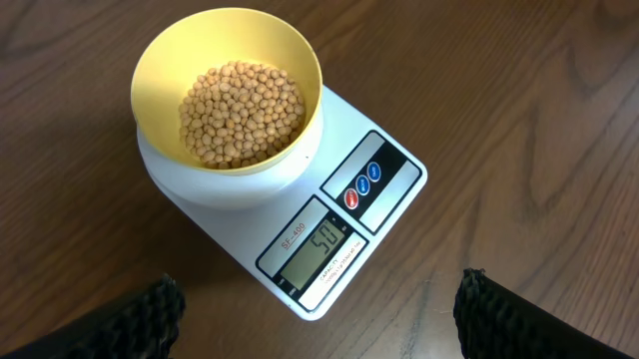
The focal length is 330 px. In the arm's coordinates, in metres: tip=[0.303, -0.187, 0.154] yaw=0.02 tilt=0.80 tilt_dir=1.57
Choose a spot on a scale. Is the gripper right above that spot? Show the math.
Scale: at (303, 239)
Spot straight below the gripper: (315, 295)
Gap right in the picture ~ -0.009 m
Gap up in the picture ~ 0.039 m
Picture right, in the arm's axes = (cos(yaw), sin(yaw)) = (cos(0.02), sin(0.02)) = (1.000, 0.020)
Picture up, in the arm's axes = (-sin(yaw), cos(yaw)) = (-0.020, 1.000)
Move = gap right * picture right + gap up * picture up = -0.009 * (1.000, 0.020) + 0.039 * (-0.020, 1.000) = (-0.010, 0.039) m
New position = tip + move = (0.303, -0.187) + (-0.010, 0.039) = (0.293, -0.148) m
Length of the move = sqrt((-0.010)**2 + 0.039**2) = 0.040 m
Lined up (within 0.02 m)? 0.040 >= 0.02, so no
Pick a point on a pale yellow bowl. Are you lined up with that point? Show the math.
Pale yellow bowl: at (218, 36)
Spot straight below the gripper: (315, 295)
Gap right in the picture ~ -0.073 m
Gap up in the picture ~ 0.177 m
Picture right, in the arm's axes = (cos(yaw), sin(yaw)) = (cos(0.02), sin(0.02)) = (1.000, 0.020)
Picture up, in the arm's axes = (-sin(yaw), cos(yaw)) = (-0.020, 1.000)
Move = gap right * picture right + gap up * picture up = -0.073 * (1.000, 0.020) + 0.177 * (-0.020, 1.000) = (-0.077, 0.176) m
New position = tip + move = (0.303, -0.187) + (-0.077, 0.176) = (0.226, -0.011) m
Length of the move = sqrt((-0.077)**2 + 0.176**2) = 0.192 m
Lined up (within 0.02 m)? 0.192 >= 0.02, so no
